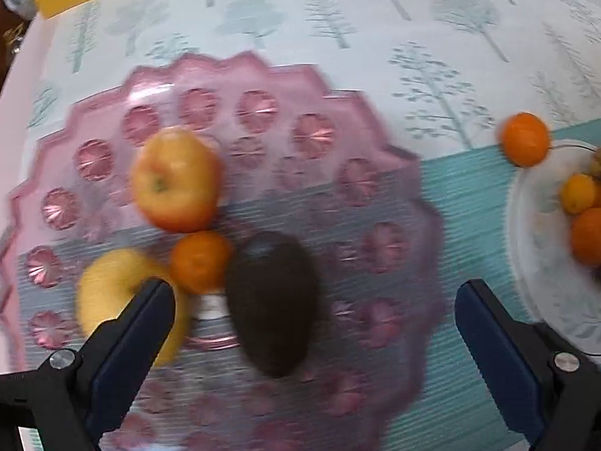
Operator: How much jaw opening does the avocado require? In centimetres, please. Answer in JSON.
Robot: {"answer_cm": 5.0}
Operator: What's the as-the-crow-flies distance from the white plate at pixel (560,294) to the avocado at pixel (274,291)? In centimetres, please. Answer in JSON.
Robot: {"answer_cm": 21.8}
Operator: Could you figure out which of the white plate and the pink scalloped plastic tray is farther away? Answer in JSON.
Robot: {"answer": "white plate"}
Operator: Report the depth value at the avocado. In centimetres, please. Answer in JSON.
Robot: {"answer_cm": 17.8}
